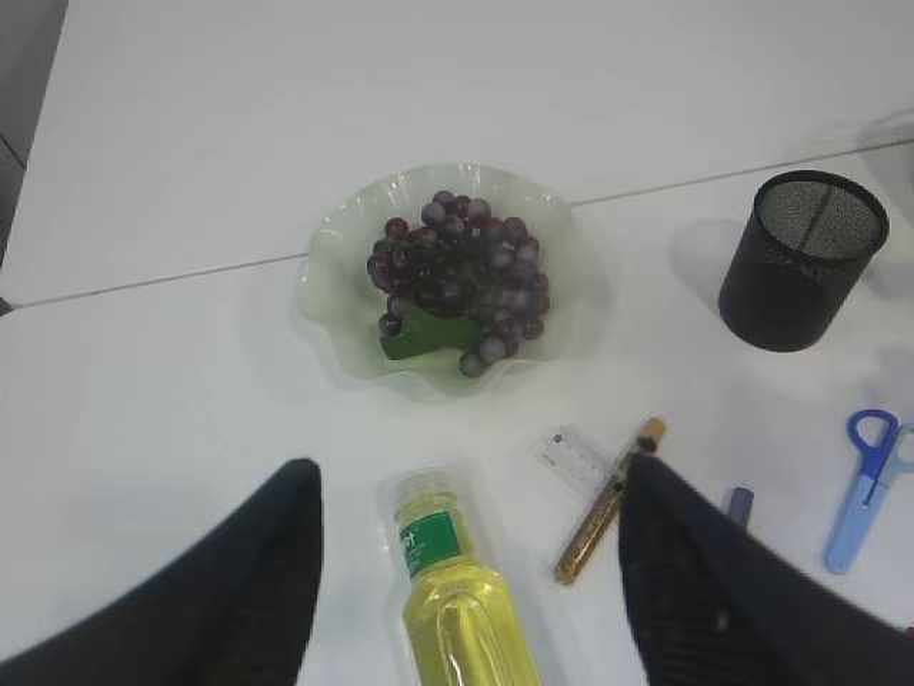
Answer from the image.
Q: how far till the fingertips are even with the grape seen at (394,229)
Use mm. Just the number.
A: 425
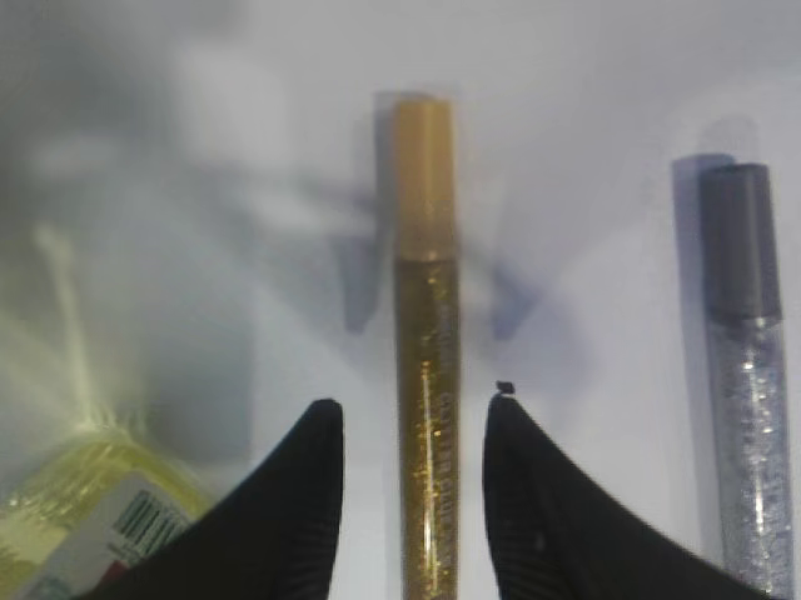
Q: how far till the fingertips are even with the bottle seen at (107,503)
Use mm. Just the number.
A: 9
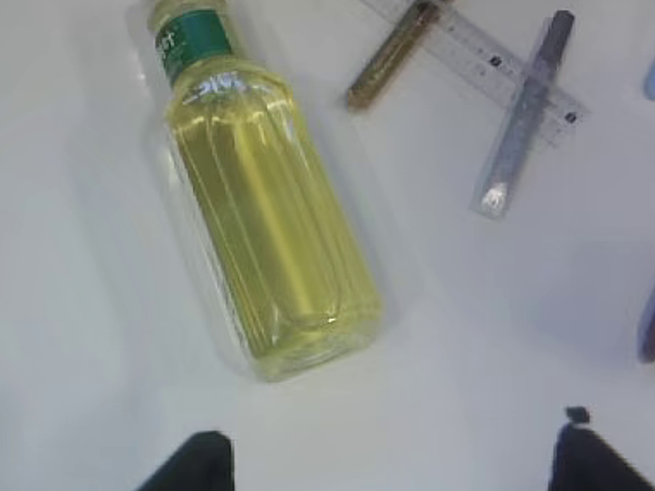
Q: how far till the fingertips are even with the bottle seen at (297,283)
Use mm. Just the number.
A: 224
